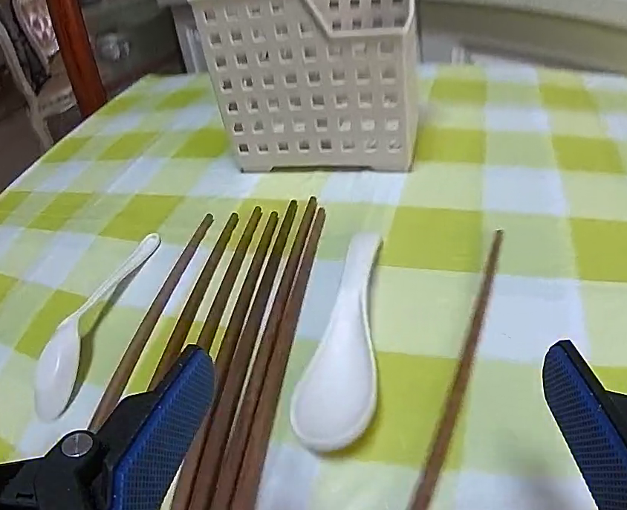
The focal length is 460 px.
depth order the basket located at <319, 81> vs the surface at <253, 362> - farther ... the basket located at <319, 81>
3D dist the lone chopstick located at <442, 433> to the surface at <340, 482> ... 4.7 cm
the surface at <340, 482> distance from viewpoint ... 17.1 cm
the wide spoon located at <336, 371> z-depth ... 19.9 cm
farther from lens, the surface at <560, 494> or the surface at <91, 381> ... the surface at <91, 381>
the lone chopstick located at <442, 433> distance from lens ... 17.8 cm
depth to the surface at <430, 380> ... 19.9 cm
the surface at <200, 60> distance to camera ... 110.8 cm
